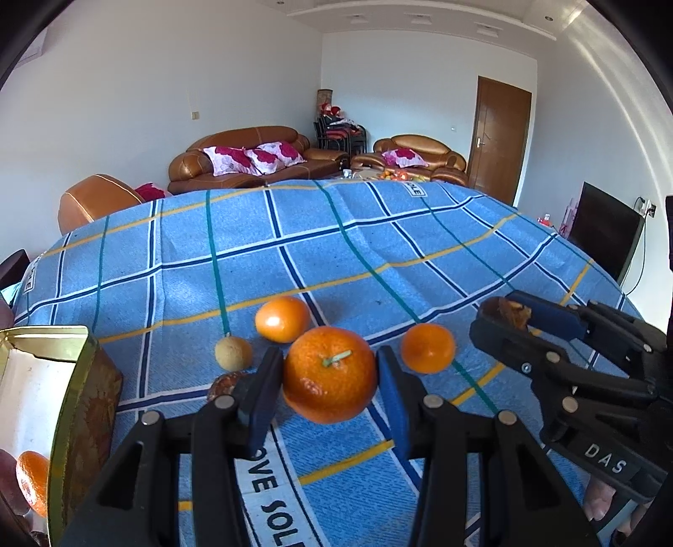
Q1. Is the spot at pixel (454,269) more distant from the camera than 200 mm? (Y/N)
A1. Y

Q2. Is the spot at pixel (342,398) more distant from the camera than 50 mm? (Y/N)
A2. Y

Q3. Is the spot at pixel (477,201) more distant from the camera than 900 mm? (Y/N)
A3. N

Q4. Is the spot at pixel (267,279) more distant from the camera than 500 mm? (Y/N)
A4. N

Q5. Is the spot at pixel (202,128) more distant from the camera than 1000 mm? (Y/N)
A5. Y

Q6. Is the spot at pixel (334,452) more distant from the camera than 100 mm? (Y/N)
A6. Y

